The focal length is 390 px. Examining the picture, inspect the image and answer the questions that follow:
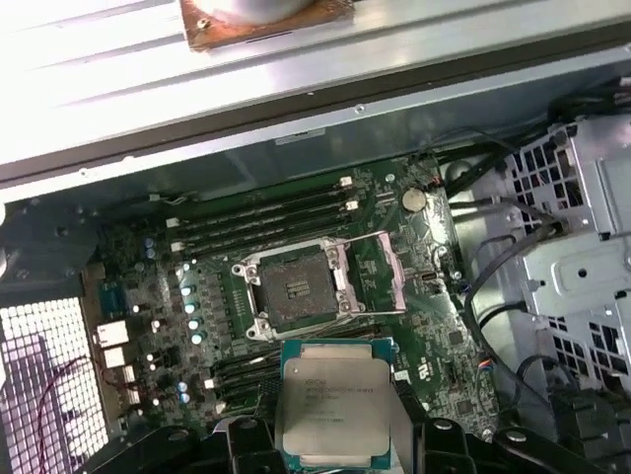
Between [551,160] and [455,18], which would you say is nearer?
[551,160]

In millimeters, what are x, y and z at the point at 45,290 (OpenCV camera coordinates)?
(-179, 33, 259)

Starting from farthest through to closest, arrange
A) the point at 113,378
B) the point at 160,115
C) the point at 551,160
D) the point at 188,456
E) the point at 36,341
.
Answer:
the point at 160,115 > the point at 113,378 > the point at 551,160 > the point at 36,341 > the point at 188,456

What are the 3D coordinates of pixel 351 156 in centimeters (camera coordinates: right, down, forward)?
(3.0, -6.6, 30.8)

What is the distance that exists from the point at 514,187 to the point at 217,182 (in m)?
0.255

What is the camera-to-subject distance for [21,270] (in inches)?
8.62

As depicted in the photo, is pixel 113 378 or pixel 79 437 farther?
pixel 113 378

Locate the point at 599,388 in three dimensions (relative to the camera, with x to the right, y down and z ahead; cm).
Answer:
(21.5, 11.1, 29.0)

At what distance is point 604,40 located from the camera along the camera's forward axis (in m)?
0.189

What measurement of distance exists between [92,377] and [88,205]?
129 mm

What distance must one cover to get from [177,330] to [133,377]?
49 millimetres

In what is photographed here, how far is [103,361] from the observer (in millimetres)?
304

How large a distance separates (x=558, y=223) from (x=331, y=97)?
0.641 feet

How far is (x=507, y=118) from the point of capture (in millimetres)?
299

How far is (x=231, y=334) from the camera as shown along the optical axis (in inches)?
13.01

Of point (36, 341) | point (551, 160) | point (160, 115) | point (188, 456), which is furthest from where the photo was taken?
point (160, 115)

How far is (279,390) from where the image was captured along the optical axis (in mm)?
148

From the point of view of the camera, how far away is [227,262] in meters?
0.334

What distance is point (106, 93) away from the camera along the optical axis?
36.2 centimetres

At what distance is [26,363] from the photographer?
0.749ft

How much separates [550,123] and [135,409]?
409 mm

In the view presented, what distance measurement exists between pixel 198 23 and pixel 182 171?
190mm

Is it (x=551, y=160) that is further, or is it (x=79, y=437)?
(x=551, y=160)
